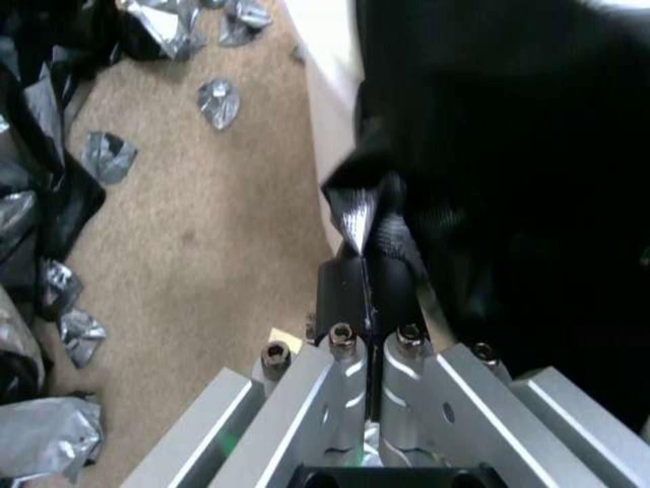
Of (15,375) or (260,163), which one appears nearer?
(15,375)

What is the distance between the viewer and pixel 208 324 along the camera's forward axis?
36.7 centimetres

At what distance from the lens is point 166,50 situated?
0.384m

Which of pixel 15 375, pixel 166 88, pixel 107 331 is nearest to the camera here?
pixel 15 375

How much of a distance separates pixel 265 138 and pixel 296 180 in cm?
6.1

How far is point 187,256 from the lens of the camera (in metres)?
0.386

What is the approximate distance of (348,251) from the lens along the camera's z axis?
13.8 centimetres

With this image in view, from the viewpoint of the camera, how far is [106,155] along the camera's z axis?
1.353 feet

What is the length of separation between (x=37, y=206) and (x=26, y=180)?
23 millimetres

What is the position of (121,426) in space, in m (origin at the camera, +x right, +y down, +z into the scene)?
(-0.212, 0.142, 0.340)

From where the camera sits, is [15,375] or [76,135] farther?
[76,135]

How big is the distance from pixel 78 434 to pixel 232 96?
33.0 cm

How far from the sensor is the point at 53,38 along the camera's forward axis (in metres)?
0.383

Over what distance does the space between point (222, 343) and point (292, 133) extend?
213mm

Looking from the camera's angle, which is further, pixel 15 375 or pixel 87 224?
pixel 87 224

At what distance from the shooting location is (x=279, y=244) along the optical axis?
39.3 centimetres

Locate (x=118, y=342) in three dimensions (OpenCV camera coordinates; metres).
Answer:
(-0.227, 0.081, 0.360)

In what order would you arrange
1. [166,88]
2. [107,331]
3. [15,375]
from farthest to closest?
[166,88]
[107,331]
[15,375]

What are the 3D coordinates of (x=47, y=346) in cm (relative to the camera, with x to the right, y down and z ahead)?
(-30.2, 8.3, 35.5)

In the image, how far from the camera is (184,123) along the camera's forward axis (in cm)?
42.8

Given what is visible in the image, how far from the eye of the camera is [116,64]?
44.6 cm

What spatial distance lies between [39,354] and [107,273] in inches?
3.35

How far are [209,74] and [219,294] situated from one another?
228mm
